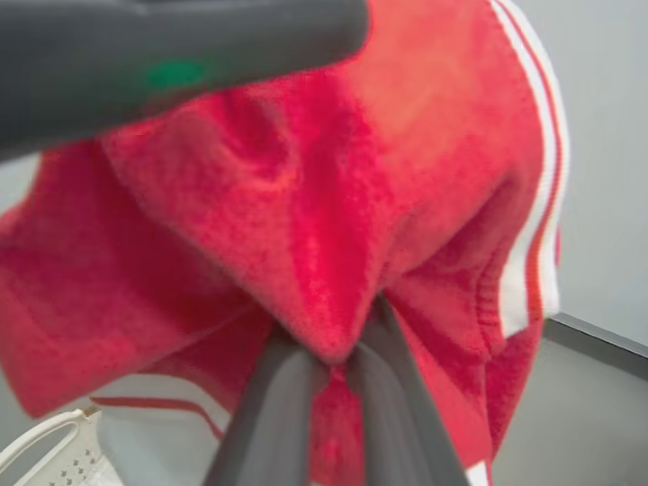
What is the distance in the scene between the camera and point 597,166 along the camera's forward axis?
541mm

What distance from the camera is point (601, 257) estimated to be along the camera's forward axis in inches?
23.61

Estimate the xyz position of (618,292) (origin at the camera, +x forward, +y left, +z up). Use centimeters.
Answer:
(61.5, -41.1, -6.8)

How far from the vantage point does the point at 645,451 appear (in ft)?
1.445

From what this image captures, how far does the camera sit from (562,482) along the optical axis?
55.5 centimetres

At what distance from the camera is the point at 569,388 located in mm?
668

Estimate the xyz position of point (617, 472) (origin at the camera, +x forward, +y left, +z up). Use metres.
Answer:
(0.571, -0.379, -0.297)

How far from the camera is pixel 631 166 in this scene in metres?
0.523

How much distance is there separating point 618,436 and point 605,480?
0.262ft

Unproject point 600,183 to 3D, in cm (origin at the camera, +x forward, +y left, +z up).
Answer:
(55.0, -34.7, 7.5)

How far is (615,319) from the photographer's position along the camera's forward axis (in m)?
0.640

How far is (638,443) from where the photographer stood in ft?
1.984

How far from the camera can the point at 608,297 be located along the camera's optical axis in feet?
2.056

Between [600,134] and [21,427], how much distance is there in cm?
78.6
